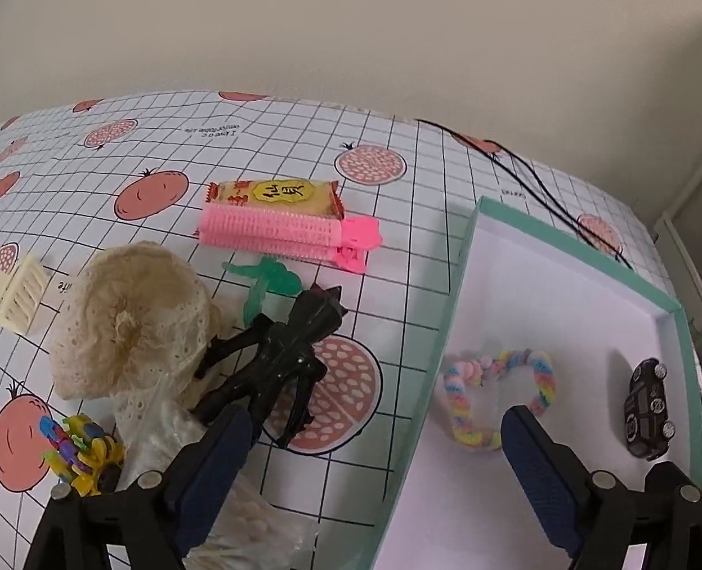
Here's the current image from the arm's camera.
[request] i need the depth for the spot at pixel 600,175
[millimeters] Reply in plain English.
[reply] The depth of the spot at pixel 600,175 is 396 mm.
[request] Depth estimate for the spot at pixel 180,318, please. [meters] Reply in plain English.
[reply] The z-distance from the camera to the spot at pixel 180,318 is 0.141 m.
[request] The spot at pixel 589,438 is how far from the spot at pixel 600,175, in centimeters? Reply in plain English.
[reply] The distance from the spot at pixel 600,175 to the spot at pixel 589,438 is 41.0 cm.
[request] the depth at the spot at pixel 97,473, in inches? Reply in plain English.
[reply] Seen from the camera, the spot at pixel 97,473 lies at a depth of 4.2 in.
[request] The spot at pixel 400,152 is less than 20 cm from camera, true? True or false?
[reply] false
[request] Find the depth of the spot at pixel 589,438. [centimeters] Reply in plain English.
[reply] The spot at pixel 589,438 has a depth from the camera of 16.8 cm.
